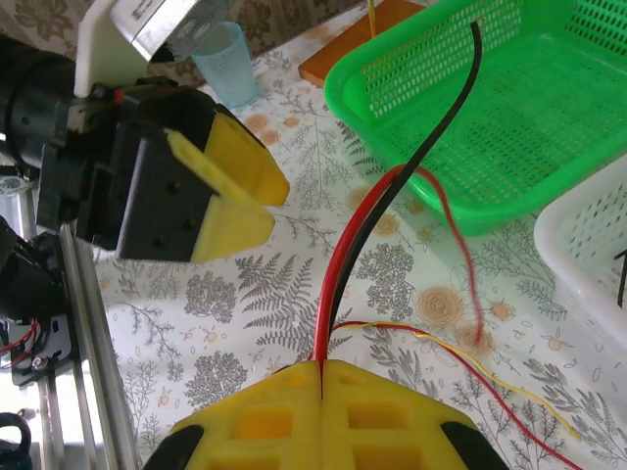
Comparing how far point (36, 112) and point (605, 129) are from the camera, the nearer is point (36, 112).
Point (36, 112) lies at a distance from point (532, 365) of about 381 mm.
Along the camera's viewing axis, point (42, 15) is 524 mm out.
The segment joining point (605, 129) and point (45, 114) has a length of 514 mm.
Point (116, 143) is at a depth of 153 mm.
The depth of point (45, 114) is 174 mm.
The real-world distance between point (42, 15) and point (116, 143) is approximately 545 mm.
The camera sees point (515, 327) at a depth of 337 mm.
